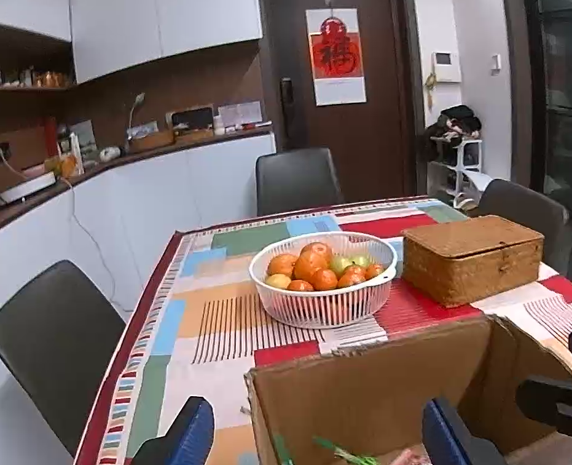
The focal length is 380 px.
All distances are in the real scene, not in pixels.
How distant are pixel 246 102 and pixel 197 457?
7.161 feet

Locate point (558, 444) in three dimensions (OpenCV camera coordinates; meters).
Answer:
(0.166, 0.121, 0.157)

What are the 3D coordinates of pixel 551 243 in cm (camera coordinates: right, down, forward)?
(58.7, -0.2, 69.5)

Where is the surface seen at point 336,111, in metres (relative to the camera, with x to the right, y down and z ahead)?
(0.314, -0.794, 2.361)

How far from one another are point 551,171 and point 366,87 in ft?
4.132

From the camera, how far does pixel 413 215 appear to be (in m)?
1.047

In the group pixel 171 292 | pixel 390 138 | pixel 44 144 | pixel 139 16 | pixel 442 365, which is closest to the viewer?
pixel 442 365

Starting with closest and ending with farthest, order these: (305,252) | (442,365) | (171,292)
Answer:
(442,365) → (305,252) → (171,292)

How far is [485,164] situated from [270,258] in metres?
1.869

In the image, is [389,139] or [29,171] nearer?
[29,171]

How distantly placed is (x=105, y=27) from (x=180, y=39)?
434 mm

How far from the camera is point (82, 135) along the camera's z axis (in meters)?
2.038

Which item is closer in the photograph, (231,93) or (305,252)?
(305,252)

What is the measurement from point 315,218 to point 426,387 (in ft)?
2.773

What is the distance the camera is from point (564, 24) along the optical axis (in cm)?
121.9

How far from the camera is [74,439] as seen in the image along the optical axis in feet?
1.976

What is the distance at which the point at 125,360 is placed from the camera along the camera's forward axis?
1.835ft

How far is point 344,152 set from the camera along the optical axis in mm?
2448

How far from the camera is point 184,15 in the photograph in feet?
5.454

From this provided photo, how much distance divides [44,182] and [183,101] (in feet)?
3.496

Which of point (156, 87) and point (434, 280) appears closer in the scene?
point (434, 280)

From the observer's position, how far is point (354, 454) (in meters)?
0.314

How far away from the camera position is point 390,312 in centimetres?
58.3
